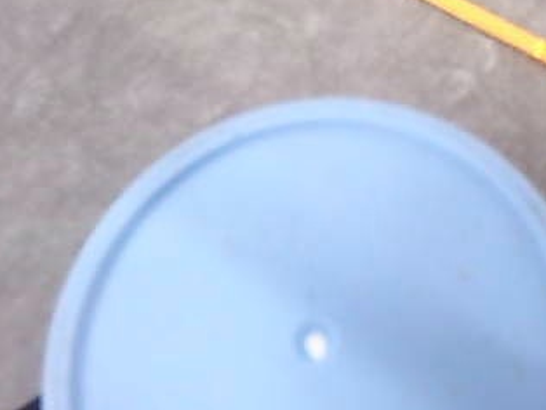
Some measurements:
Tell me the distance from the viewpoint to the spot at pixel x=75, y=398.
Answer:
4 in.
Of the spot at pixel x=508, y=190 and the spot at pixel x=6, y=318, which sits deeper in the scene?
Answer:
The spot at pixel x=6, y=318.
Is the spot at pixel x=66, y=273 farther from the camera than the spot at pixel x=159, y=317, or is it the other way around?
Answer:
The spot at pixel x=66, y=273.
